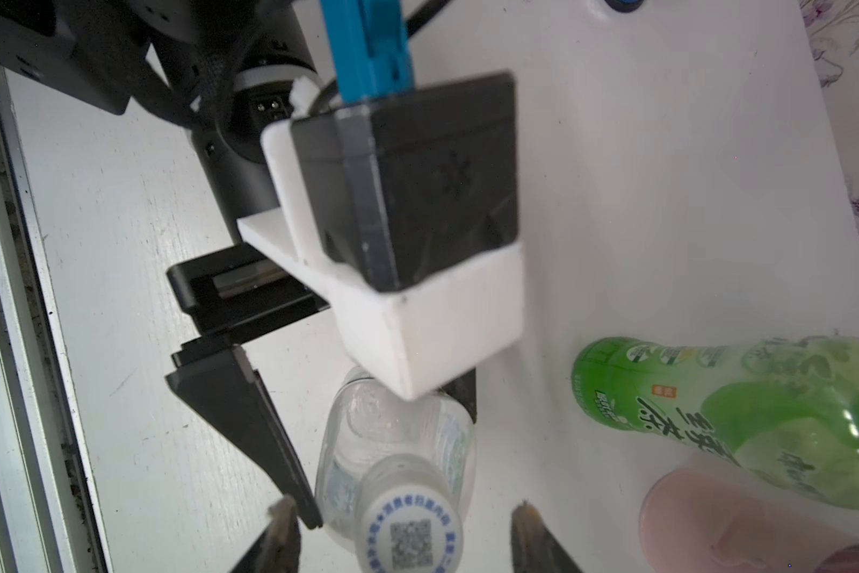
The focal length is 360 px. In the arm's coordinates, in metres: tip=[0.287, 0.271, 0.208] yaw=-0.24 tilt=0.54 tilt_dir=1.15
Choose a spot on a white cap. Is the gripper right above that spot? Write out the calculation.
White cap: at (408, 542)
Going straight down, the gripper lands at: (402, 526)
Offset right in the picture ≈ 0.002 m
Offset up in the picture ≈ -0.004 m
Picture right, in the arm's axes = (cos(yaw), sin(yaw)) = (cos(-0.24), sin(-0.24)) = (0.971, -0.238)
Picture up, in the arm's axes = (-sin(yaw), cos(yaw)) = (0.238, 0.971)
Move = offset right × picture right + offset up × picture up = 0.002 × (0.971, -0.238) + (-0.004) × (0.238, 0.971) = (0.001, -0.004) m
Goal = tip + move = (0.287, 0.271) + (0.001, -0.004) = (0.288, 0.267) m
Distance to move = √(0.001² + (-0.004)²) = 0.004 m
Lined up (within 0.02 m)? 0.004 < 0.02, so yes
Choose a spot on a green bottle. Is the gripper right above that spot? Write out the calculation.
Green bottle: at (751, 413)
Going straight down, the gripper lands at: (402, 526)
Offset right in the picture ≈ 0.165 m
Offset up in the picture ≈ 0.017 m
Picture right, in the arm's axes = (cos(yaw), sin(yaw)) = (cos(-0.24), sin(-0.24)) = (0.971, -0.238)
Picture up, in the arm's axes = (-sin(yaw), cos(yaw)) = (0.238, 0.971)
Move = offset right × picture right + offset up × picture up = 0.165 × (0.971, -0.238) + 0.017 × (0.238, 0.971) = (0.164, -0.023) m
Goal = tip + move = (0.287, 0.271) + (0.164, -0.023) = (0.451, 0.248) m
Distance to move = √(0.164² + (-0.023)²) = 0.166 m
Lined up (within 0.02 m)? 0.166 ≥ 0.02, so no
